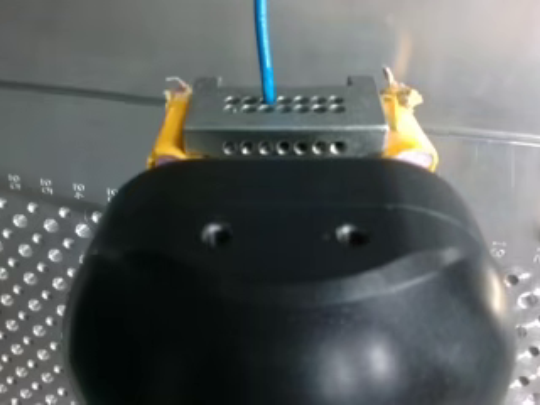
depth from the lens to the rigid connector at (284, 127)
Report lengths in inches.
4.5 in
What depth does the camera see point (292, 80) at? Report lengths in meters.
0.233 m
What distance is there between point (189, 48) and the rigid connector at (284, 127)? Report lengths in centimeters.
14.0 cm
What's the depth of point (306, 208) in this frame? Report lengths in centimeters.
8.2 cm
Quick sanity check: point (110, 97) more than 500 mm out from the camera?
no
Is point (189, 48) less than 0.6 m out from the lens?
yes
